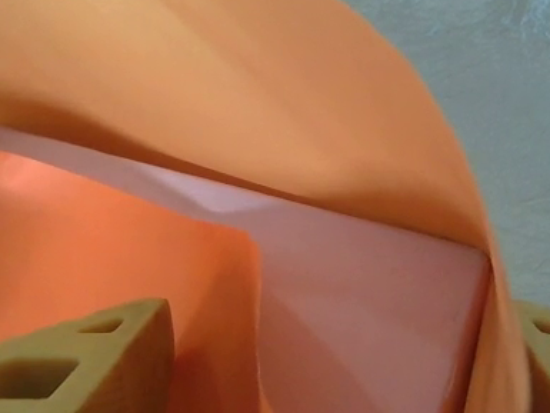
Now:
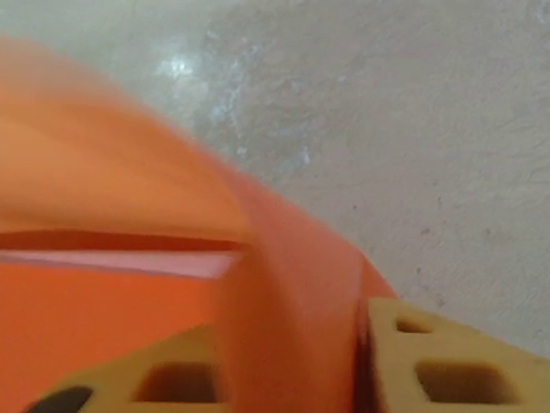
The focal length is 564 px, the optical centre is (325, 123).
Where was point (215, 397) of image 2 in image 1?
on the gripper
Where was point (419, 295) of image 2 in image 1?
hidden
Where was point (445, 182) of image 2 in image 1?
hidden
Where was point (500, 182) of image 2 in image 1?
[507, 263]
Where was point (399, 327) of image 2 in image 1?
on the gripper
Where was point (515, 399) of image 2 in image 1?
on the gripper
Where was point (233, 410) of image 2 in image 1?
on the gripper
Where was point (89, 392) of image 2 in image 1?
on the gripper
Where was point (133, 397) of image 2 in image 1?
on the gripper
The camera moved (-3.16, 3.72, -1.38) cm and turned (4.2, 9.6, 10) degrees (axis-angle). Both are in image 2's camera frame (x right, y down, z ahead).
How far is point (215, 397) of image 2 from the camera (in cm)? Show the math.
In image 1: it moves with the camera, so can't triangulate
Depth by eye ≈ 7.4 cm
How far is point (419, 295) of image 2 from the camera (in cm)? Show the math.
In image 1: hidden, so can't triangulate
Depth by eye ≈ 23.6 cm
